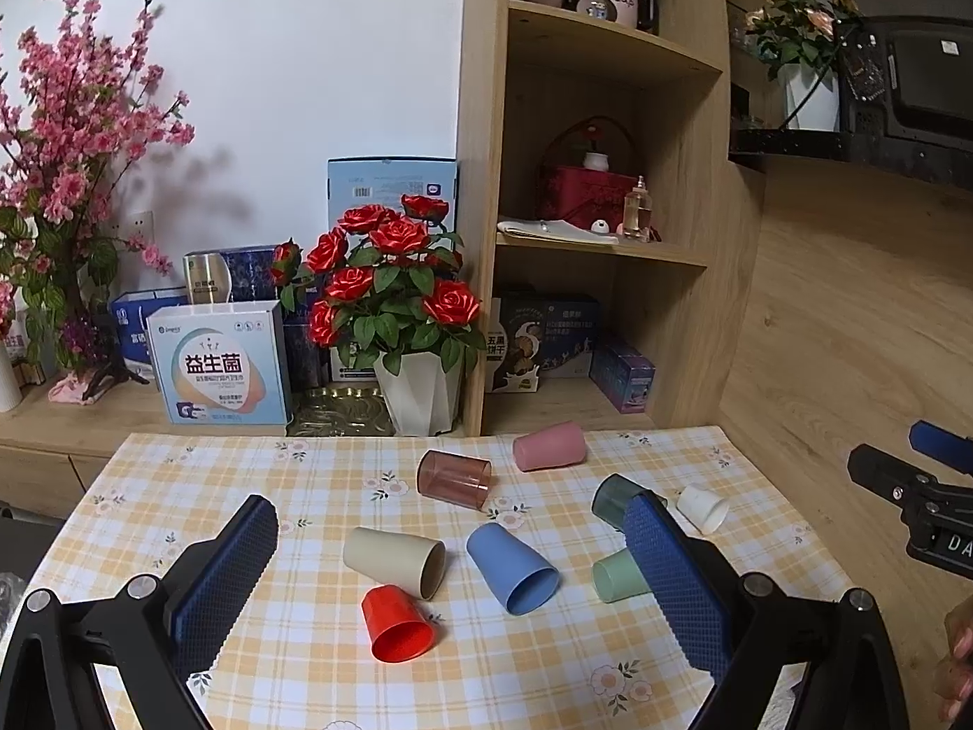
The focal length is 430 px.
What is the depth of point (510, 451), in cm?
73.1
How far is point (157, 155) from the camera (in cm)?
79.2
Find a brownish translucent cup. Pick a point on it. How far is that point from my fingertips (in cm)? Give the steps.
Where the fingertips would meet: at (447, 484), depth ≈ 13.1 cm
Brownish translucent cup: at (445, 476), depth ≈ 58.3 cm
Forward = object depth − fingertip depth = 58.3 − 13.1 = 45.2 cm
Right of the fingertips ≈ -0.4 cm
Down from the fingertips ≈ 11.0 cm
Straight-line distance = √(forward² + right² + down²) = √(45.2² + (-0.4)² + 11.0²) = 46.5 cm
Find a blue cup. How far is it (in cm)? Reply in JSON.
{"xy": [503, 553], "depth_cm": 44.3}
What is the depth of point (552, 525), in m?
0.56
